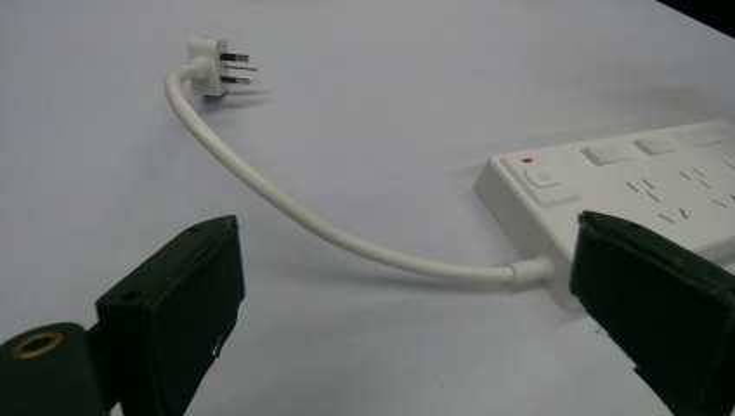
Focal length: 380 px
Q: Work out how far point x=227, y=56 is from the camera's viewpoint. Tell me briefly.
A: That's 0.233 metres.
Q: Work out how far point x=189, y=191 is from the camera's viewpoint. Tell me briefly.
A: That's 0.195 metres.
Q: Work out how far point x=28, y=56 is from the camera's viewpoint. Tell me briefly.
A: That's 0.257 metres.
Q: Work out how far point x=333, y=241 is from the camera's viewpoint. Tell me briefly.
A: That's 0.160 metres.
